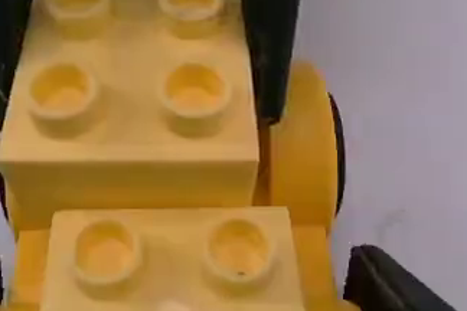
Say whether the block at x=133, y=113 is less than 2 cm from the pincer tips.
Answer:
No
